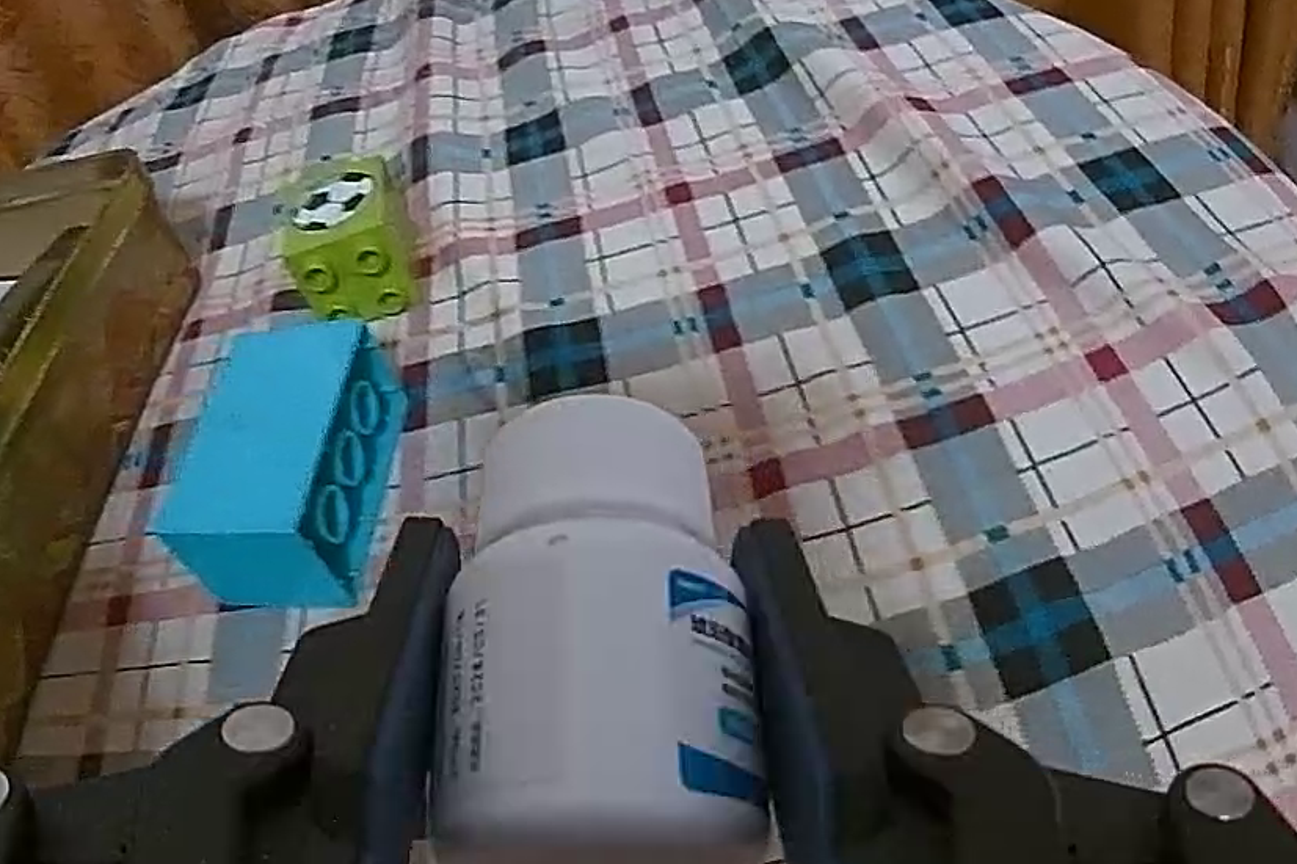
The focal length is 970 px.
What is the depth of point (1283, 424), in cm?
16.3
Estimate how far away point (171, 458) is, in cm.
25.6
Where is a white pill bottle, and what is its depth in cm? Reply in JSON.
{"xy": [603, 700], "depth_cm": 8.5}
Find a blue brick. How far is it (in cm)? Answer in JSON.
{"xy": [289, 480], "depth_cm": 19.7}
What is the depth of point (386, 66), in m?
0.387
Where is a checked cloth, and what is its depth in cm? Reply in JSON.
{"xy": [971, 347], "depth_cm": 21.0}
